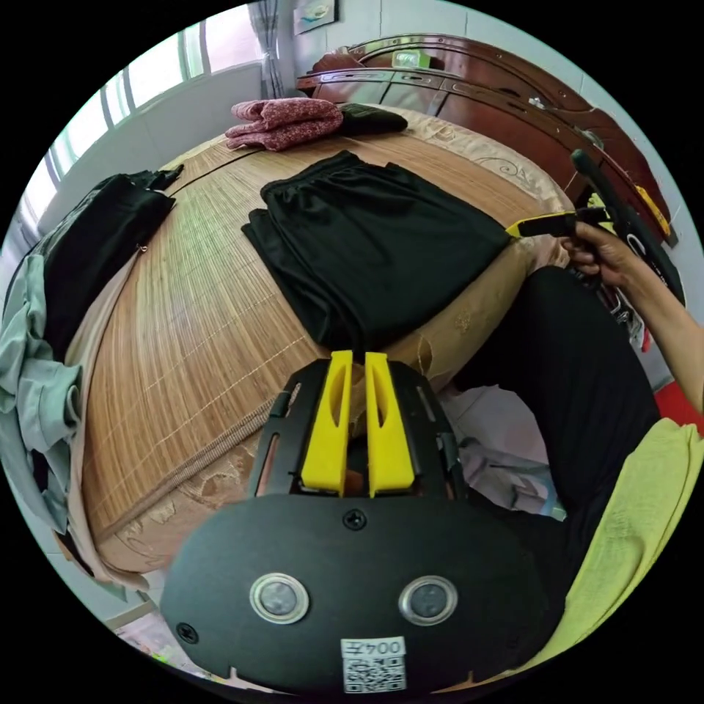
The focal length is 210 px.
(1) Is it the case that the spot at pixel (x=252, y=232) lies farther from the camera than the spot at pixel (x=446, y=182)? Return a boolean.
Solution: false
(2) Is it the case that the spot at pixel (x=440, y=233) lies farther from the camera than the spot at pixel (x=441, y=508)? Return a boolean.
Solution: true
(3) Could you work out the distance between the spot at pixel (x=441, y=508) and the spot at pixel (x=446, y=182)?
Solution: The vector from the spot at pixel (x=441, y=508) to the spot at pixel (x=446, y=182) has a length of 71.8 cm.
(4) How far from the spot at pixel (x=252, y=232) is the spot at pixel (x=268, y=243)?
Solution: The distance of the spot at pixel (x=268, y=243) from the spot at pixel (x=252, y=232) is about 6.7 cm.
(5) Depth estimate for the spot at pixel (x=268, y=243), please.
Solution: The estimated depth of the spot at pixel (x=268, y=243) from the camera is 30.1 cm.
